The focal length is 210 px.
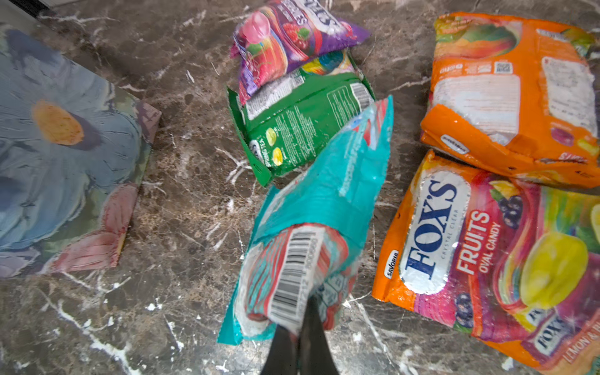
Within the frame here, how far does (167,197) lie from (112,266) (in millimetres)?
107

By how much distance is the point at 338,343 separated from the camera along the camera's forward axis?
7.62 inches

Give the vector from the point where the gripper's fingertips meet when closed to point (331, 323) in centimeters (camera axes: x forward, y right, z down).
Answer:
(-0.3, 1.5, 0.5)

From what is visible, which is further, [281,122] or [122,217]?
[122,217]

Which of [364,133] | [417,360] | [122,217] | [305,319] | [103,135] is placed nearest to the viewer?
[305,319]

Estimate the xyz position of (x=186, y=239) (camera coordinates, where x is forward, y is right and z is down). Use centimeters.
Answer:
(25.8, -14.0, 6.2)

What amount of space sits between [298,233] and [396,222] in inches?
5.51

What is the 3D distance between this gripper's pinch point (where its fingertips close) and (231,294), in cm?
16.5

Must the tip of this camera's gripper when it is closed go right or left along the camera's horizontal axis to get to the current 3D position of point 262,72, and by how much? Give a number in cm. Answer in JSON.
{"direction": "left", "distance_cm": 3.8}

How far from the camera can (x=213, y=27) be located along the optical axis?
0.32m

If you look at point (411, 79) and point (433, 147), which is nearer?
point (433, 147)

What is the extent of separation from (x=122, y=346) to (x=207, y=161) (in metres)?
0.23

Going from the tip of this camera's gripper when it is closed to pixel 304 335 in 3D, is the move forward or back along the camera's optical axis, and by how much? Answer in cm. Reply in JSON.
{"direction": "back", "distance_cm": 2.6}

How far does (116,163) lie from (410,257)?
0.33 m

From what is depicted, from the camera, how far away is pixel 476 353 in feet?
0.55

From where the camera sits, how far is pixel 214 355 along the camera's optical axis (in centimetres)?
22.0

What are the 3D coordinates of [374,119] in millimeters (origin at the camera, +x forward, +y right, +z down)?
(110, 39, -32)

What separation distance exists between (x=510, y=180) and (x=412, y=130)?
8.8 cm

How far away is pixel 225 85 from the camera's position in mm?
293

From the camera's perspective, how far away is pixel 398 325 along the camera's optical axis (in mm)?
185

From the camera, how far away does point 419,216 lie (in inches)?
7.00

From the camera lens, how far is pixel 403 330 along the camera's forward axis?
18.3 cm

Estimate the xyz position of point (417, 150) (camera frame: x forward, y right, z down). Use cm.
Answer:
(21.2, 11.8, -3.3)

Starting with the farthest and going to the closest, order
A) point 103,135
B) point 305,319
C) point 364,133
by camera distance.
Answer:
point 103,135, point 364,133, point 305,319

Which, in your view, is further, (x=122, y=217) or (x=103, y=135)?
(x=122, y=217)

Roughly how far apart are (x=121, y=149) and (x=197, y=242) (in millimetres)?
138

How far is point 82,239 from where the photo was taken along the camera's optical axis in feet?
0.74
